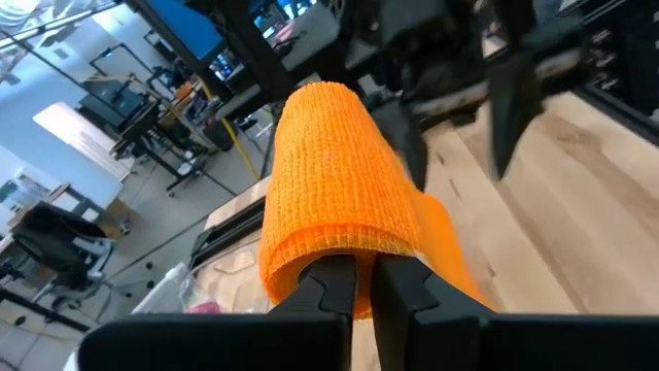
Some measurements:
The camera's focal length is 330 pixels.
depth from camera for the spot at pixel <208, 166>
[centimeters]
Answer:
approx. 448.2 cm
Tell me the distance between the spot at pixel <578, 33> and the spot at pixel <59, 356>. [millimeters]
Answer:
approx. 3966 mm
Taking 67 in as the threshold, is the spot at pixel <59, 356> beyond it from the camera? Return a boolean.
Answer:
true
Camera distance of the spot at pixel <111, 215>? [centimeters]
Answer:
approx. 431.6 cm
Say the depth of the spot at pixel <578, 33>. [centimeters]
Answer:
approx. 20.4 cm
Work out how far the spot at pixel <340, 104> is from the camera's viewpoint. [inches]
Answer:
approx. 5.4 in
